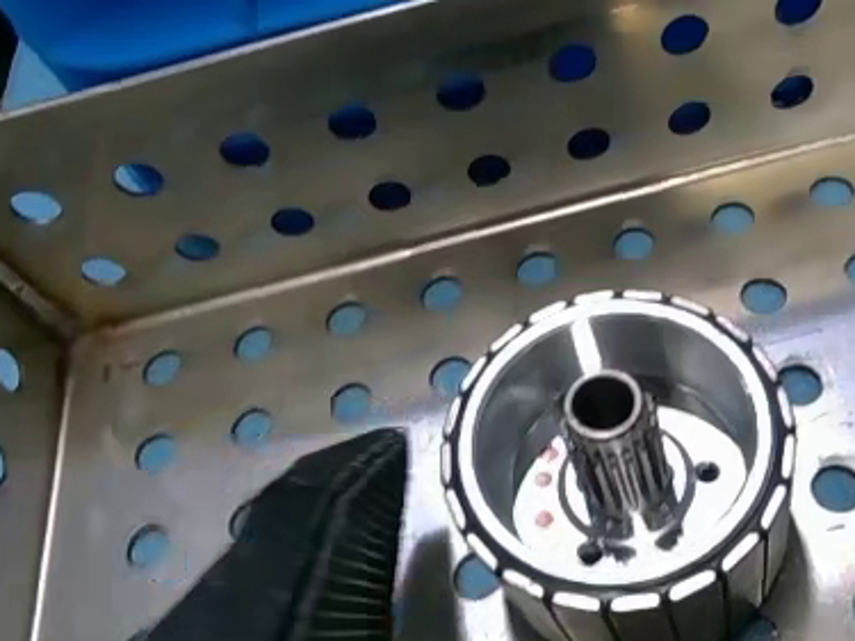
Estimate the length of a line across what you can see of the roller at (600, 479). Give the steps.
True size ≈ 3.3 cm
Endpoints: (445, 479), (790, 479)
Size in pixels = 790 - 445 = 345 px
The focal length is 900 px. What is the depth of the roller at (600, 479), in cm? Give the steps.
Distance from the camera = focal length × true size / size in pixels = 900 × 3.3 / 345 = 8.6 cm
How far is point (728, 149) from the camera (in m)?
0.132
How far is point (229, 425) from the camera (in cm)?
12.6
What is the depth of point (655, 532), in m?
0.091
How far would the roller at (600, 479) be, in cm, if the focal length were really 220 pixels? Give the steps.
Distance from the camera = focal length × true size / size in pixels = 220 × 3.3 / 345 = 2.1 cm
